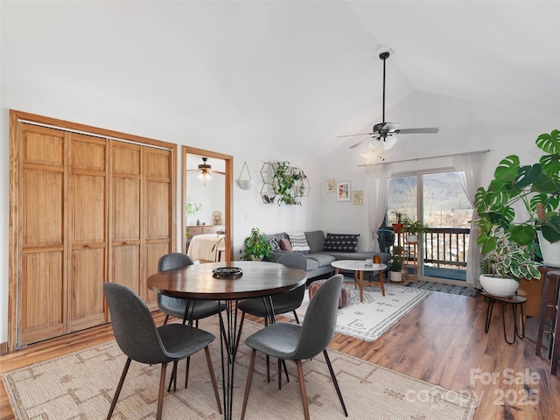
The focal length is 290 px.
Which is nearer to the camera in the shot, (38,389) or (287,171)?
(38,389)

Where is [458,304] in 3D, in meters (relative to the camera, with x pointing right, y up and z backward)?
(2.43, -1.28, -3.94)

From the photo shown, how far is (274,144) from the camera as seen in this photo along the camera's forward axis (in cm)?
533

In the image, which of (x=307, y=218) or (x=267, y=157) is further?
(x=307, y=218)

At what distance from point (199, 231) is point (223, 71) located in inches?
211

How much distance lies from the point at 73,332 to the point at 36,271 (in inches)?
28.9

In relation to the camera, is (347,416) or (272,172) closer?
(347,416)

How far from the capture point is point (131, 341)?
1.52m

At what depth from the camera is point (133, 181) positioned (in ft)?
11.3

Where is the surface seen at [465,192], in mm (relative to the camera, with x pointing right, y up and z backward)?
(3092, 285, -4848)

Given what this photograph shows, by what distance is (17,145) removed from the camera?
2.60 m

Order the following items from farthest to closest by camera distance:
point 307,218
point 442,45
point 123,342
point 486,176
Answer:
point 307,218 > point 486,176 > point 442,45 > point 123,342

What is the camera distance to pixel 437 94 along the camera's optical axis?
488 centimetres

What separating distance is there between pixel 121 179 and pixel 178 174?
71 centimetres

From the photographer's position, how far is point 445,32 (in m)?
2.66

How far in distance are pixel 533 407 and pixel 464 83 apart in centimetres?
364

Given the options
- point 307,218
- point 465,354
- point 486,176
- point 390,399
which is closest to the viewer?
point 390,399

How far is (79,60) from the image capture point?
266 centimetres

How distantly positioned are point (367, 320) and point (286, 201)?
2874 millimetres

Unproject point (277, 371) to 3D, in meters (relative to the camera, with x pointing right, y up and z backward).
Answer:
(-0.02, -1.22, -2.20)

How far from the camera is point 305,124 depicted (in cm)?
509

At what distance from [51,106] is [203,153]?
1.77m

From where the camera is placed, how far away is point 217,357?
7.98 ft
